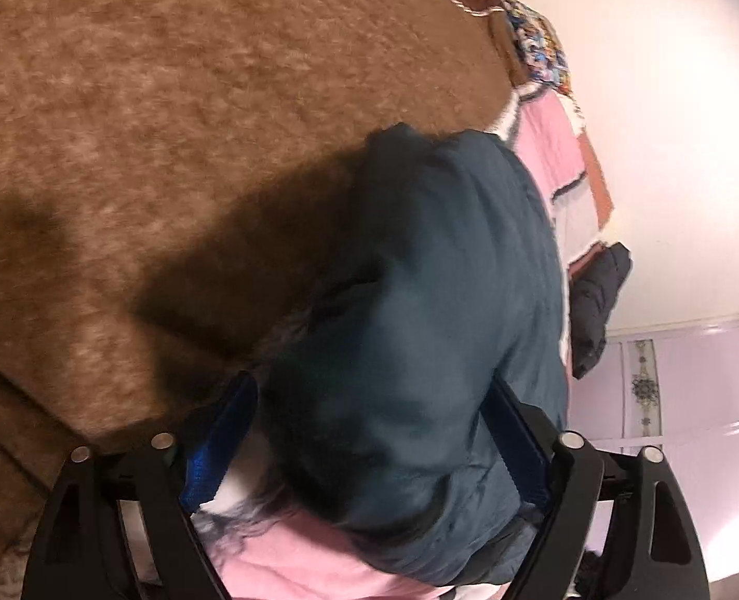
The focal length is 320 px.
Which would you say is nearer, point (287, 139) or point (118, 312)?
point (118, 312)

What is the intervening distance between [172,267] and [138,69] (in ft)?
0.27

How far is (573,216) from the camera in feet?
3.57

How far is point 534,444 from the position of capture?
0.07m

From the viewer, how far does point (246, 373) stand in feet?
0.32

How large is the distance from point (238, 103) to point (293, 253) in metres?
0.07

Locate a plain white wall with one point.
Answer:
(681,135)

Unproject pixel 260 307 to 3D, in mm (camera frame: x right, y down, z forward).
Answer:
(-43, 3, 122)

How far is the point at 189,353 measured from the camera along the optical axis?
0.10 m

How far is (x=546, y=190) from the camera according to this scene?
2.746 feet

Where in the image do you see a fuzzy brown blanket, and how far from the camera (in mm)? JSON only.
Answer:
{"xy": [172, 124], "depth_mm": 90}

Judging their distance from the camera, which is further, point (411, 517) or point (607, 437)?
point (607, 437)

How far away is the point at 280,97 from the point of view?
13.0 centimetres

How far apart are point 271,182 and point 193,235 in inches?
1.72

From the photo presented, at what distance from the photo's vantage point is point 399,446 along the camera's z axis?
0.258ft

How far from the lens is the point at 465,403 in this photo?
95mm

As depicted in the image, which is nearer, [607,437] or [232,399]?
[232,399]

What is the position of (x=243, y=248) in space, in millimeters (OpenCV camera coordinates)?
(-49, -20, 117)

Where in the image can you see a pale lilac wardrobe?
[696, 384]

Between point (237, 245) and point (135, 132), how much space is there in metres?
0.06
